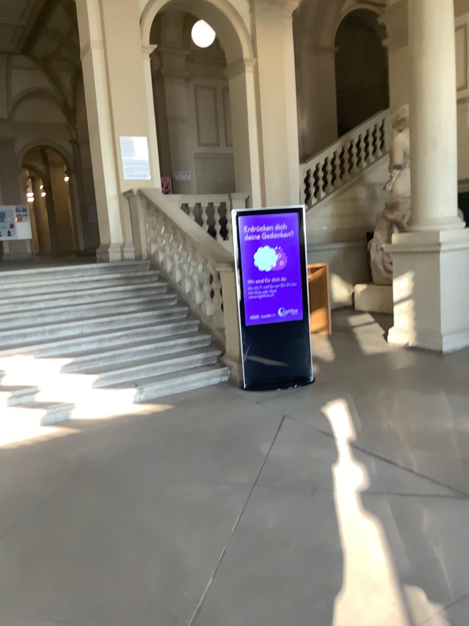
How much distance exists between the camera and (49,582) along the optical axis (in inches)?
94.5

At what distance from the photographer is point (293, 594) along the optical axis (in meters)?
2.23

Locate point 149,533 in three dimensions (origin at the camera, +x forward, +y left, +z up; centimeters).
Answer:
(274, 45, -120)

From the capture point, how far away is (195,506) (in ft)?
9.79

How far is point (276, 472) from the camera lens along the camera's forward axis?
3.36 m

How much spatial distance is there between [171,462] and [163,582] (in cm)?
127

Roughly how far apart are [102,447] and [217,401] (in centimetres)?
133

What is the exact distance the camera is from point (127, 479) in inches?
134

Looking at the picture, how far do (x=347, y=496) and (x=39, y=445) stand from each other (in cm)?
246

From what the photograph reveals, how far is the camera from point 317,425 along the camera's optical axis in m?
4.12

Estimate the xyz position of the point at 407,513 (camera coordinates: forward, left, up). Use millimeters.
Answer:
(2773, -936, -1111)

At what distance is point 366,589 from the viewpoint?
2211 millimetres

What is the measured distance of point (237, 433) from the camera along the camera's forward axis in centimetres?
408

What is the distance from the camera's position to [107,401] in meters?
4.98

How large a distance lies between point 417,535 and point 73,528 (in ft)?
5.96

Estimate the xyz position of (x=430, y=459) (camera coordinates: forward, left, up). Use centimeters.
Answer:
(339, -129, -101)
